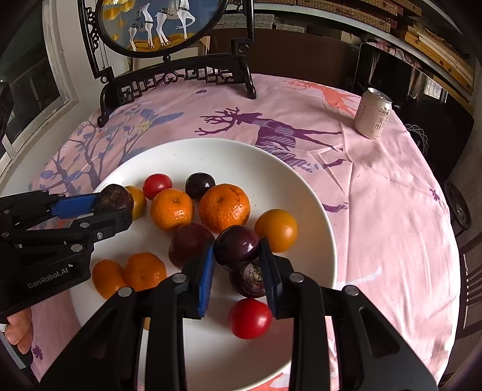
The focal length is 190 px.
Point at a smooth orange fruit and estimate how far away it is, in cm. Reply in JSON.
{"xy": [276, 230], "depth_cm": 13.8}
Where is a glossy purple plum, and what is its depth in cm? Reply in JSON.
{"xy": [236, 247], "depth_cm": 11.0}
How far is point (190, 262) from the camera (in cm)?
9.3
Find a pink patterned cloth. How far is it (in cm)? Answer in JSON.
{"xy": [376, 192], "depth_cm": 19.7}
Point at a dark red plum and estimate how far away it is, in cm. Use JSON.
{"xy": [190, 244], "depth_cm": 13.0}
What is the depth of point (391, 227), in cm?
16.8
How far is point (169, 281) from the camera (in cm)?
7.3
